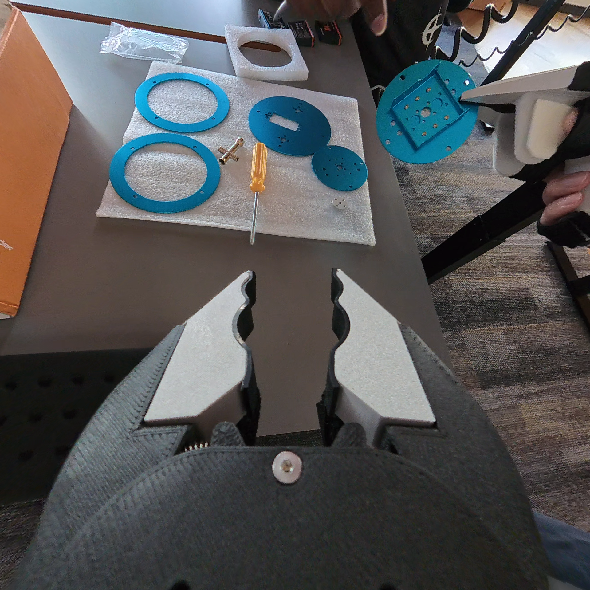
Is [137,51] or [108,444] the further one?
[137,51]

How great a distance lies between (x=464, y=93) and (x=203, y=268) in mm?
276

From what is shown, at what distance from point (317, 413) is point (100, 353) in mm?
196

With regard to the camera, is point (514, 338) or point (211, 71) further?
point (514, 338)

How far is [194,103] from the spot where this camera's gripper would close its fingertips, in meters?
0.35

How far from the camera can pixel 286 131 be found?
0.35m

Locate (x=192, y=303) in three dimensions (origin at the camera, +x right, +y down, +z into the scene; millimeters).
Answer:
(-103, 8, 249)

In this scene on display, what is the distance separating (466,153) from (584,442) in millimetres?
1592

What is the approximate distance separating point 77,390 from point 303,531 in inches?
8.93

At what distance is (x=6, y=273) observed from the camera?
209mm

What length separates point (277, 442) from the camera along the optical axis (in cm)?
22.4

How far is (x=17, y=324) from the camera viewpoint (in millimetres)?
217

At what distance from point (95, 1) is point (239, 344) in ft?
2.11

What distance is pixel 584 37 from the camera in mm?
2486

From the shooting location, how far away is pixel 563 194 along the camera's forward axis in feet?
0.65

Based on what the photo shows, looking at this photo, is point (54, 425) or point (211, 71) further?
point (211, 71)

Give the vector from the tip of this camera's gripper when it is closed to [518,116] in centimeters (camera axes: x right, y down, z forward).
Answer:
(17.1, -12.1, 3.5)

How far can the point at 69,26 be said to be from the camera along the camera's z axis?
0.36 metres

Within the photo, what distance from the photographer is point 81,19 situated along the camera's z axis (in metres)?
0.38

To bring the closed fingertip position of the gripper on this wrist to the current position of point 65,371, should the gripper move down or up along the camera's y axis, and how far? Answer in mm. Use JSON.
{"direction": "down", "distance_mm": 75}

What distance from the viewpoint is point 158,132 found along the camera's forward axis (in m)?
0.32

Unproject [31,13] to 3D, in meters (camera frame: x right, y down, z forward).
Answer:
(-0.381, -0.407, 0.358)

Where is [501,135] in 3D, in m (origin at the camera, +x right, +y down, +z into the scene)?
(0.176, -0.136, 0.211)

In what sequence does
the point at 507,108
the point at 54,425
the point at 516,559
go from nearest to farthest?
the point at 516,559 < the point at 54,425 < the point at 507,108

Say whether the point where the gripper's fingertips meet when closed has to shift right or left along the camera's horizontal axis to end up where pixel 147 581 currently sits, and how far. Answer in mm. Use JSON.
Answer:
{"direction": "left", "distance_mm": 22}

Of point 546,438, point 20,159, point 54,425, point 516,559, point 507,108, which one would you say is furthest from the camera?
point 546,438

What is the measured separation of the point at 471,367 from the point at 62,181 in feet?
4.41
